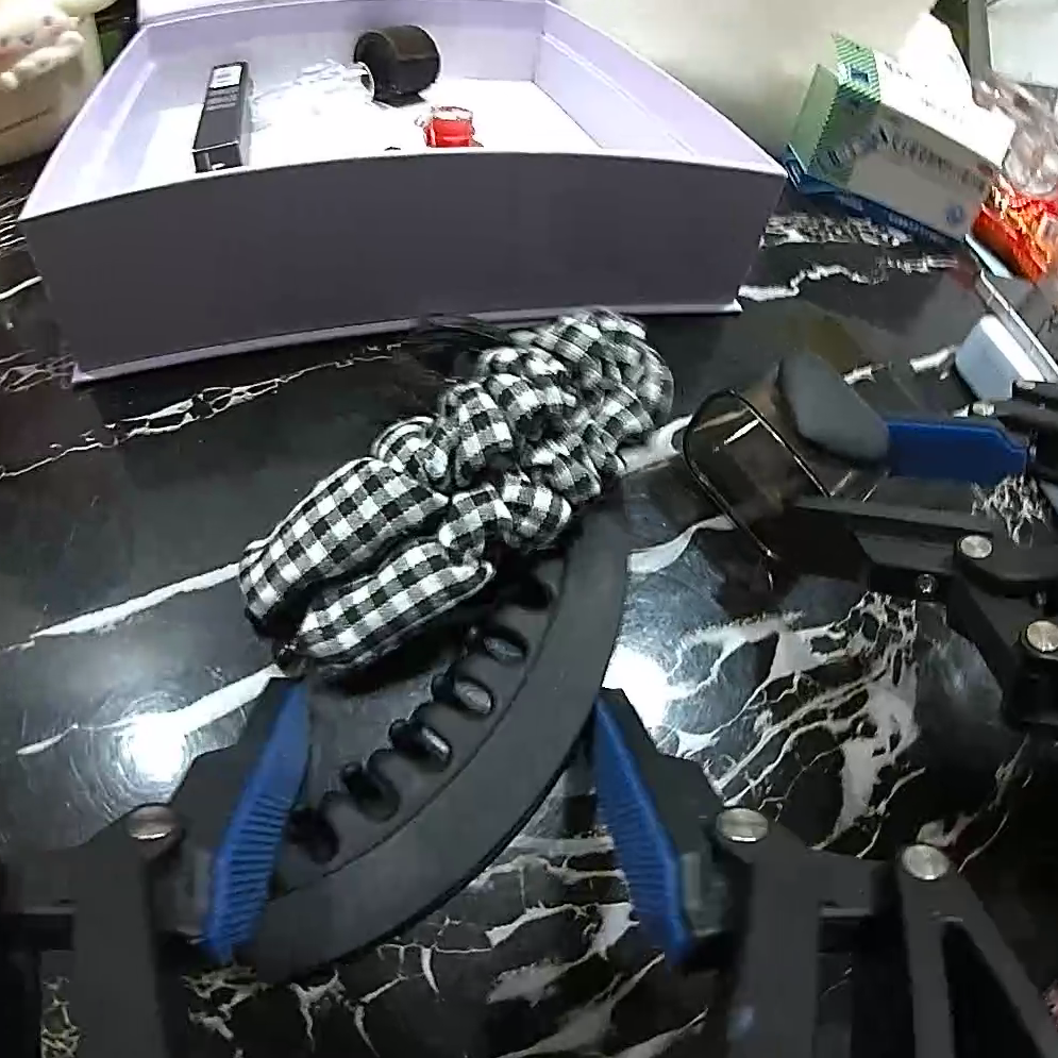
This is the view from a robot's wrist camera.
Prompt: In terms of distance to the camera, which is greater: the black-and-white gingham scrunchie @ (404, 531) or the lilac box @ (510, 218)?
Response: lilac box

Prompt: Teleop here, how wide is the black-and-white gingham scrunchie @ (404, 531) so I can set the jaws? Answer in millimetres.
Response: 31

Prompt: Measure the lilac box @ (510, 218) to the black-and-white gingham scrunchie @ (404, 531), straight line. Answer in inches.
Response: 3.9

